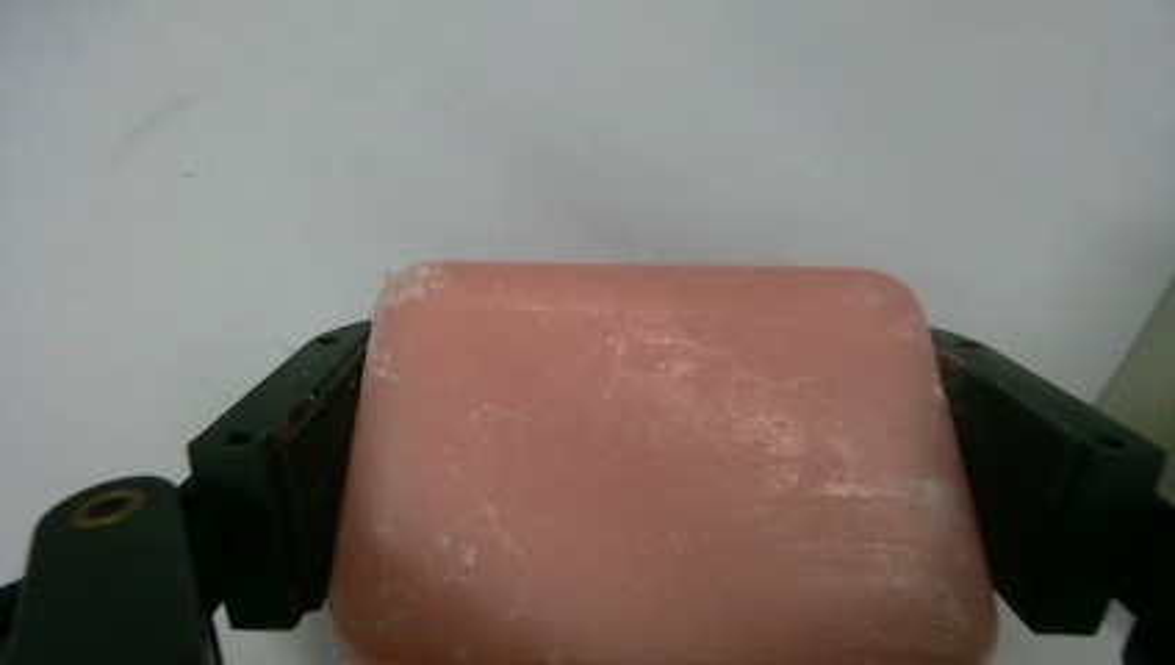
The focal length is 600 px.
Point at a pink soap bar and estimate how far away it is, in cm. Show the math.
Position in the image: (658, 483)
Edges: (352, 461), (959, 469)
Size in pixels = √((959 − 352)² + (469 − 461)²) = 607 px
Real size ≈ 7.1 cm
Depth = focal length × real size ÷ size in pixels = 600 × 7.1 ÷ 607 = 7.0 cm
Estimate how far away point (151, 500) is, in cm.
6.1
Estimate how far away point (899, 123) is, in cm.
13.1
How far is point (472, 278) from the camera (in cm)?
8.0
